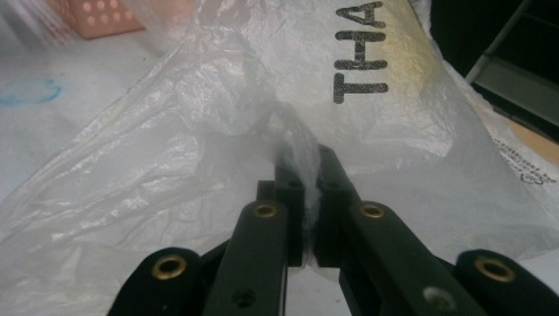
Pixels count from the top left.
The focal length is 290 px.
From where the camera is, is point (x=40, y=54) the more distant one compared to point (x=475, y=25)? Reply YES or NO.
NO
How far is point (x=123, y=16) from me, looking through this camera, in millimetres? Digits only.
357
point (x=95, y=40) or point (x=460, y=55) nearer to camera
point (x=95, y=40)
